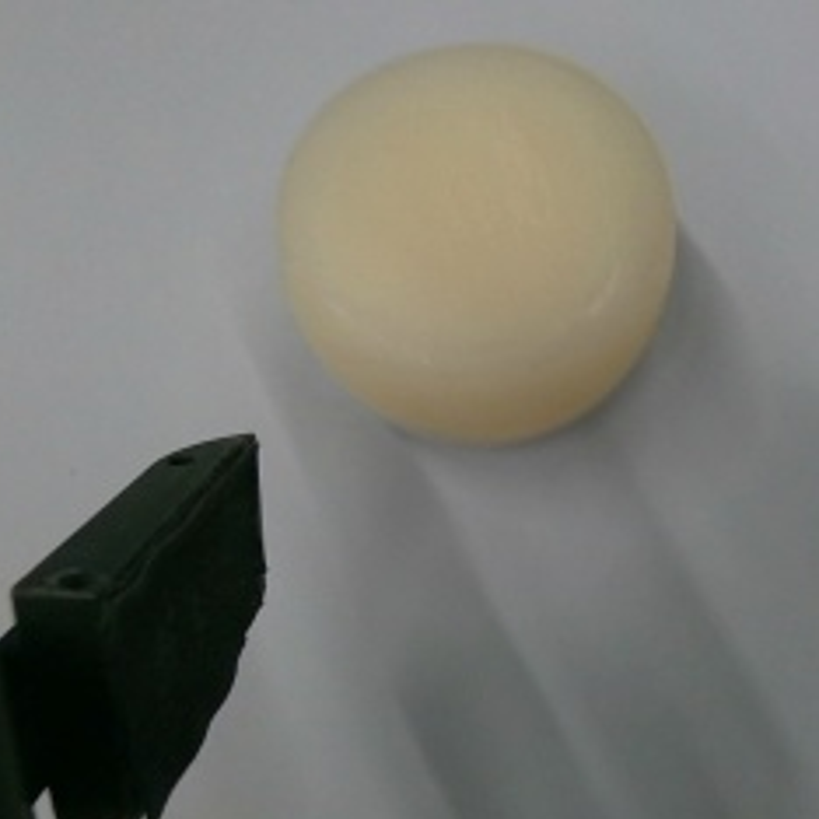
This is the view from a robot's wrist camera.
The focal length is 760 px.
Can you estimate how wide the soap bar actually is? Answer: 6.1 centimetres
